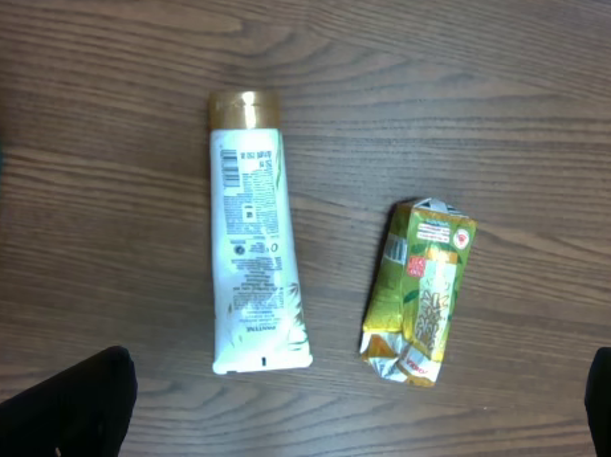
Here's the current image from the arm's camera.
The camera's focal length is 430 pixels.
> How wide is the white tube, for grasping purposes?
About 58 millimetres
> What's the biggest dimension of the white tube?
About 185 millimetres
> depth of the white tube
About 324 millimetres
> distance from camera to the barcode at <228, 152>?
About 290 millimetres
